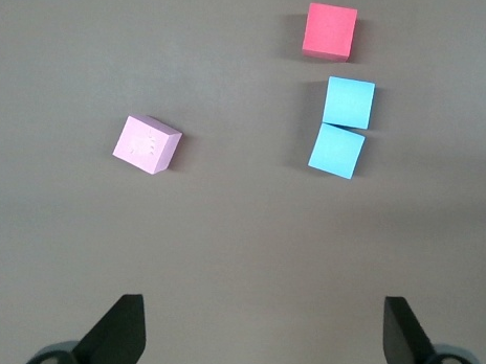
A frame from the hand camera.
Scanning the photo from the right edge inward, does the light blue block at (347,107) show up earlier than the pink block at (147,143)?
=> yes
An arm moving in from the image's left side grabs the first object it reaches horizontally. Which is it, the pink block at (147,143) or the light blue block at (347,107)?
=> the pink block
